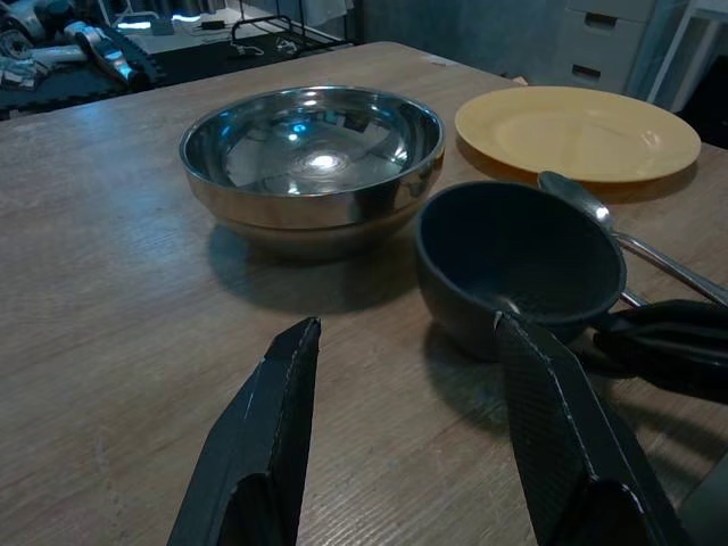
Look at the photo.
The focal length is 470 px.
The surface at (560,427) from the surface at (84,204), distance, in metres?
The distance is about 0.406 metres.
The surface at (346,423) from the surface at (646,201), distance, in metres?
The distance is about 0.316 metres.
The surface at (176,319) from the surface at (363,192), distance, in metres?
The distance is about 0.133 metres.
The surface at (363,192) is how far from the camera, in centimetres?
26.0 centimetres.
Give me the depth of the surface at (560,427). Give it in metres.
0.074 metres, roughly.
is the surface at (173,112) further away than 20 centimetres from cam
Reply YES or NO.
YES
